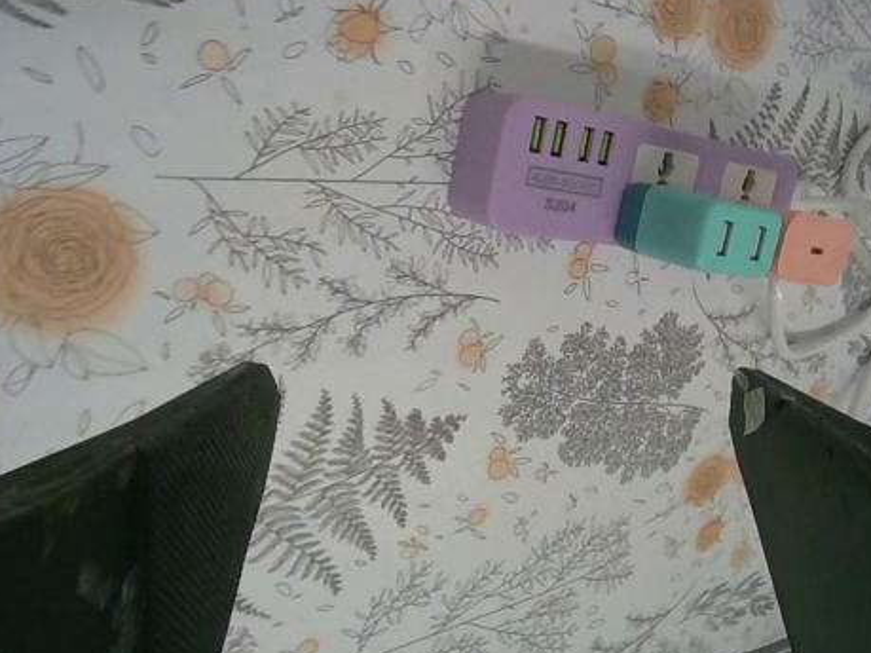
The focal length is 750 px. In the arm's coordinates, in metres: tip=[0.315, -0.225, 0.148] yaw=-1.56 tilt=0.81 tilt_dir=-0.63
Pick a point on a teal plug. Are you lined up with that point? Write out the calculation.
Teal plug: at (701, 232)
Going straight down, the gripper lands at: (298, 259)
Offset right in the picture ≈ 0.116 m
Offset up in the picture ≈ 0.010 m
Picture right, in the arm's axes = (cos(yaw), sin(yaw)) = (cos(-1.56), sin(-1.56)) = (0.011, -1.000)
Picture up, in the arm's axes = (-sin(yaw), cos(yaw)) = (1.000, 0.011)
Move = offset right × picture right + offset up × picture up = 0.116 × (0.011, -1.000) + 0.010 × (1.000, 0.011) = (0.011, -0.116) m
Target = tip + move = (0.315, -0.225) + (0.011, -0.116) = (0.326, -0.341) m
Distance to move = √(0.011² + (-0.116)²) = 0.117 m
Lined up (within 0.02 m)? 0.117 ≥ 0.02, so no
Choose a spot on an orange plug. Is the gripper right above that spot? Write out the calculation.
Orange plug: at (815, 245)
Going straight down, the gripper lands at: (298, 259)
Offset right in the picture ≈ 0.182 m
Offset up in the picture ≈ -0.002 m
Picture right, in the arm's axes = (cos(yaw), sin(yaw)) = (cos(-1.56), sin(-1.56)) = (0.011, -1.000)
Picture up, in the arm's axes = (-sin(yaw), cos(yaw)) = (1.000, 0.011)
Move = offset right × picture right + offset up × picture up = 0.182 × (0.011, -1.000) + (-0.002) × (1.000, 0.011) = (0.000, -0.182) m
Target = tip + move = (0.315, -0.225) + (0.000, -0.182) = (0.315, -0.407) m
Distance to move = √(0.000² + (-0.182)²) = 0.182 m
Lined up (within 0.02 m)? 0.182 ≥ 0.02, so no
